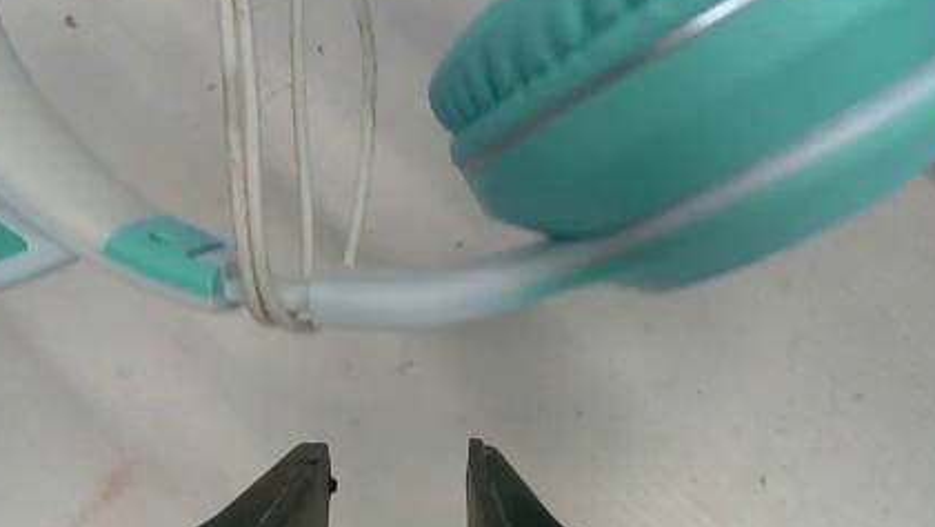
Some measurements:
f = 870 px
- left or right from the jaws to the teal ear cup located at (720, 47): right
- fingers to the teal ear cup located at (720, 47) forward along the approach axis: 2 centimetres
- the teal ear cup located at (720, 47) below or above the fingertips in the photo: above
